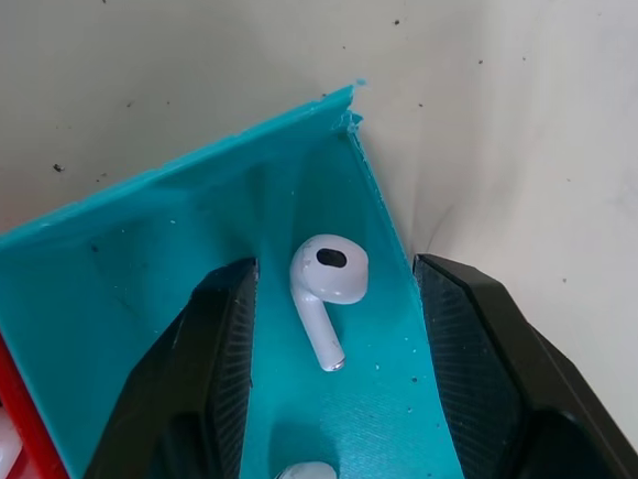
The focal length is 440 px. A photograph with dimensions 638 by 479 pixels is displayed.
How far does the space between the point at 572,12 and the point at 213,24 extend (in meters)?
0.090

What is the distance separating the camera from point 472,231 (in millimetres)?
112

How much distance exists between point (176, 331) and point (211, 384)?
0.014m

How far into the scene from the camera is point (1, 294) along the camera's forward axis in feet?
0.245

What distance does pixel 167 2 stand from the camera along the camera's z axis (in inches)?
3.98

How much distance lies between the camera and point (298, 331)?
0.108 metres

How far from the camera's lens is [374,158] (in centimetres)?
10.7

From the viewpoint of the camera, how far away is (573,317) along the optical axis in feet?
0.383

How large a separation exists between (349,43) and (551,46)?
5.2 cm

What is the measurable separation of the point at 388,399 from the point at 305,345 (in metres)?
0.026

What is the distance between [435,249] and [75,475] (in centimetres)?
8.9

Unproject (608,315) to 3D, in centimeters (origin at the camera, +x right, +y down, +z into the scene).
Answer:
(7.9, 2.1, 11.8)

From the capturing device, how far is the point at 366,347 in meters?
0.109

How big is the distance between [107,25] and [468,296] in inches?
3.98

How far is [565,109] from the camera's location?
0.111 meters

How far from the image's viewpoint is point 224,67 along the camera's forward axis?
10.4 cm

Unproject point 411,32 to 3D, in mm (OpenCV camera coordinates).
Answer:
(23, -51, 106)

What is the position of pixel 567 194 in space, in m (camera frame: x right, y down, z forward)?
(0.065, -0.012, 0.114)
